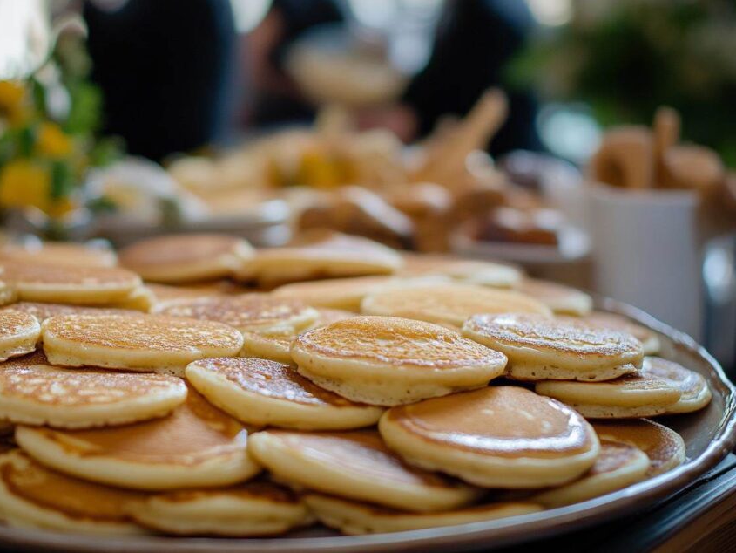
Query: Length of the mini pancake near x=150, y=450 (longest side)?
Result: 0.080 m
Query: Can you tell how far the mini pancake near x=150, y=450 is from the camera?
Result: 0.432 m
